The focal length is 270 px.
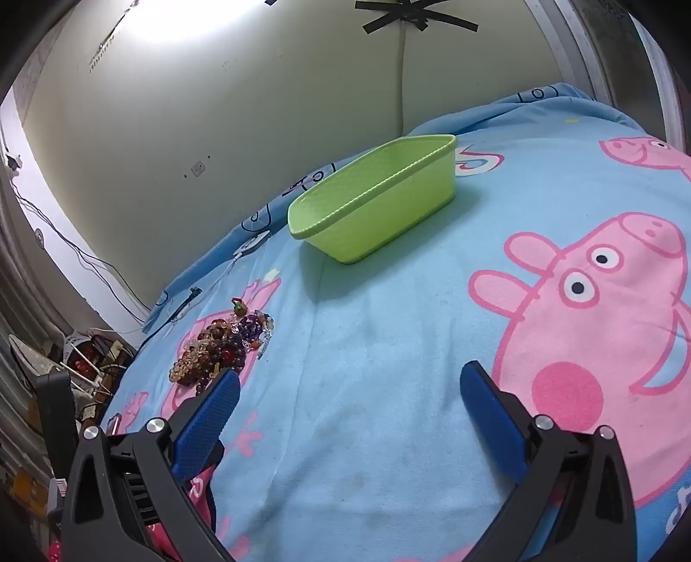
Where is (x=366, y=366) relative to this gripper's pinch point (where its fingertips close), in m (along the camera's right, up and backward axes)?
(0.010, -0.004, -0.018)

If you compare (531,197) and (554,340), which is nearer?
(554,340)

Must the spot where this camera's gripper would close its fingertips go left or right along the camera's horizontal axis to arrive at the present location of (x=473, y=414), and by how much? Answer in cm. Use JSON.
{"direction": "right", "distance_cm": 5.1}

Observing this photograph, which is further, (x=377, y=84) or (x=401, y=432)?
(x=377, y=84)

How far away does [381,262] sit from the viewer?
0.699ft

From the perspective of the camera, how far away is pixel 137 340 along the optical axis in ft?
2.221

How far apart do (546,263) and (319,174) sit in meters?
0.401

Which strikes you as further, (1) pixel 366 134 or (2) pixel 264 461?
(1) pixel 366 134

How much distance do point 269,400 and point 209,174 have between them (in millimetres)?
488

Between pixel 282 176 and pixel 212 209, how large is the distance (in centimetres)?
18.3

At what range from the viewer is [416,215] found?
0.217 m

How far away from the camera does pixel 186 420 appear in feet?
0.229

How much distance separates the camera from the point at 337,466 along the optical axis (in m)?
0.112

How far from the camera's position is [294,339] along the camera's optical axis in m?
0.204

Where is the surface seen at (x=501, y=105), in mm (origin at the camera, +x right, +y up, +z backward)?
(249, 308, -293)

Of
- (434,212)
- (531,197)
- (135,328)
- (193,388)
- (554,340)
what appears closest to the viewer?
(554,340)

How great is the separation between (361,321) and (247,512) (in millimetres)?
146

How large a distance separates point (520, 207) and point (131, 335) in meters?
1.009

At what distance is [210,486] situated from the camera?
13.4 cm

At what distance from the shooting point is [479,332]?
12.1cm

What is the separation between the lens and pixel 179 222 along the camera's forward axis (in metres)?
0.527

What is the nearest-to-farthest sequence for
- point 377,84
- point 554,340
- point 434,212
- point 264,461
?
point 554,340, point 264,461, point 434,212, point 377,84

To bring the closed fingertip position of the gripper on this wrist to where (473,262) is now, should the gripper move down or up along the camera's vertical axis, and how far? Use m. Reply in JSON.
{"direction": "up", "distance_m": 0.057}

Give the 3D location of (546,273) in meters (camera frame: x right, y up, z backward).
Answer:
(0.109, 0.012, -0.115)

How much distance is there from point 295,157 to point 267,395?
0.416 meters

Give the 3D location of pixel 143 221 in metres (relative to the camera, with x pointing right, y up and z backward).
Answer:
(-0.532, 0.193, -0.521)

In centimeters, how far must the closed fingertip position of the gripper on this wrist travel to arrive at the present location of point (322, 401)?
3.4
